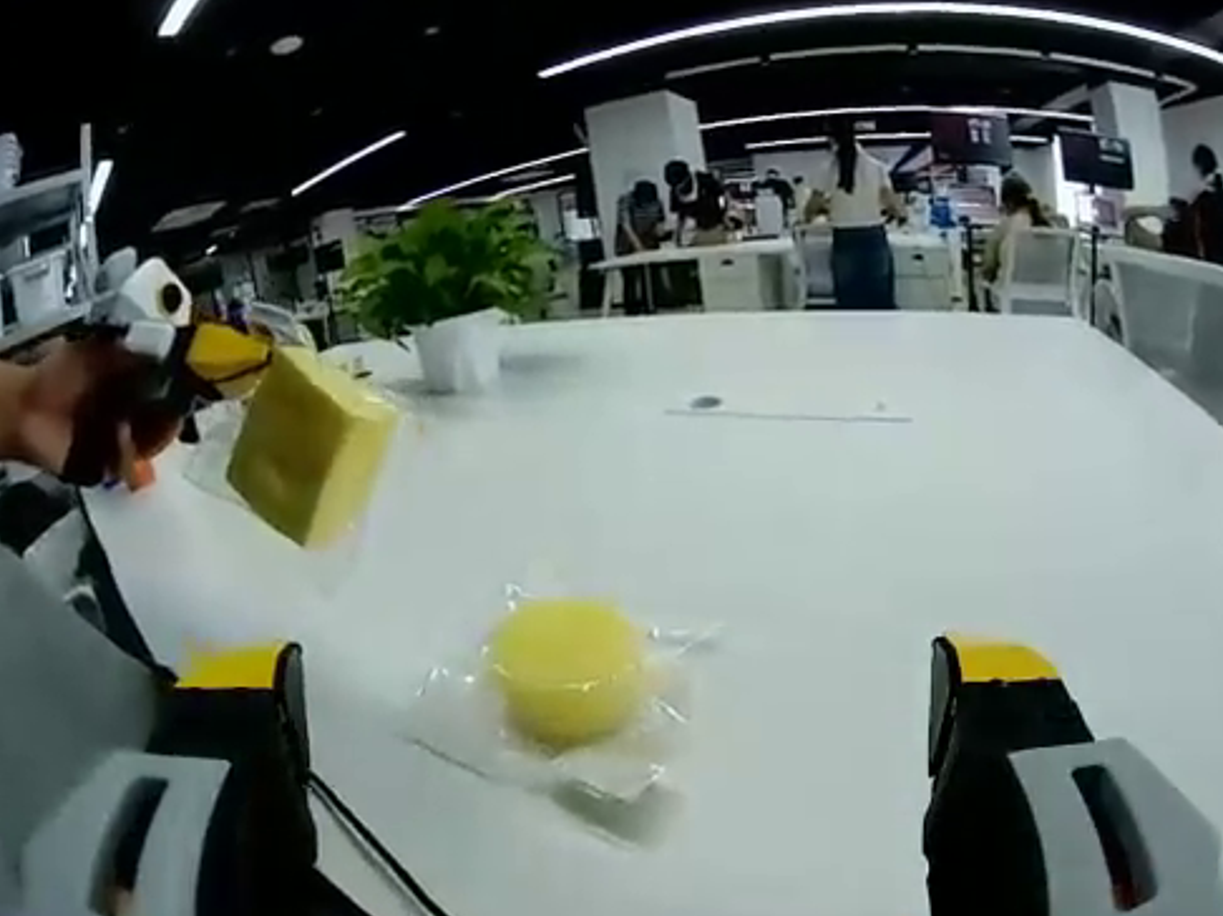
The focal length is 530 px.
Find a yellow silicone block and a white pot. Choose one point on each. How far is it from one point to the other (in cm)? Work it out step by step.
Yellow silicone block: pixel (315, 439), depth ≈ 21.4 cm
White pot: pixel (459, 351), depth ≈ 83.8 cm
Difference across the image ≈ 16.8 cm
Depth difference = 83.8 - 21.4 = 62.4 cm
Straight-line distance = √(difference across the image² + depth difference²) = √(16.8² + 62.4²) = 64.6 cm
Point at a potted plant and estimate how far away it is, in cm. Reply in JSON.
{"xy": [459, 268], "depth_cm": 78.5}
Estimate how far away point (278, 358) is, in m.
0.227
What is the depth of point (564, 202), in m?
5.795
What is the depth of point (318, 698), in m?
0.260
